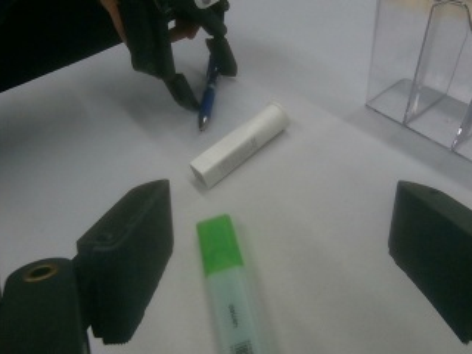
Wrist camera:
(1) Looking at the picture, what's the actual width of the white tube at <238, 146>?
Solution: Approximately 25 millimeters.
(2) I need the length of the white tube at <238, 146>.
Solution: It's about 91 millimeters long.
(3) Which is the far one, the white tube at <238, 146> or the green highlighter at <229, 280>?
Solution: Farther: the white tube
